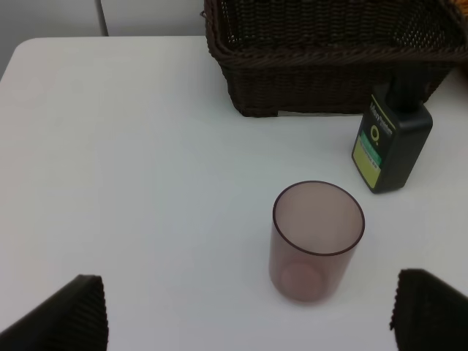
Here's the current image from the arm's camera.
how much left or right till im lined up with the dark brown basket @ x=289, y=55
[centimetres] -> Around 5.1 centimeters right.
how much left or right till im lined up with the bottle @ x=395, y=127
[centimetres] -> Around 13.7 centimeters right.
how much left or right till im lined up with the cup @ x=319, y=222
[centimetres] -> Around 6.8 centimeters right.
